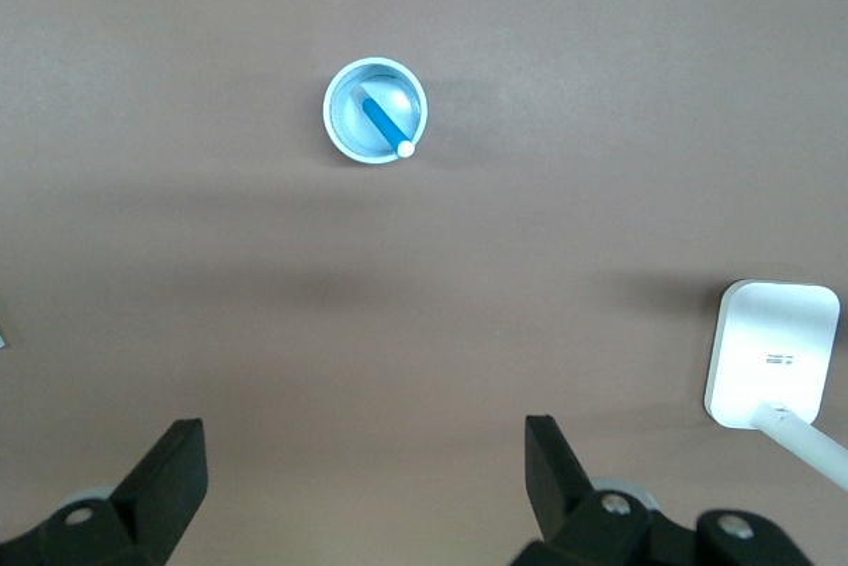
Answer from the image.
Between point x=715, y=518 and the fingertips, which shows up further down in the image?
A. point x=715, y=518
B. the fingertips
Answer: A.
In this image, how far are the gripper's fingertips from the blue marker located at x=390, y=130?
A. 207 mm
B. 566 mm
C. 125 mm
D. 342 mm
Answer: D.
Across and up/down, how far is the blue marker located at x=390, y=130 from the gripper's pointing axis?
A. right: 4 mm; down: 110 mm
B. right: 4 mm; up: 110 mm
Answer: B.
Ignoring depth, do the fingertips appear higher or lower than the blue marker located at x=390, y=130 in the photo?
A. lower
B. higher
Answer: A.
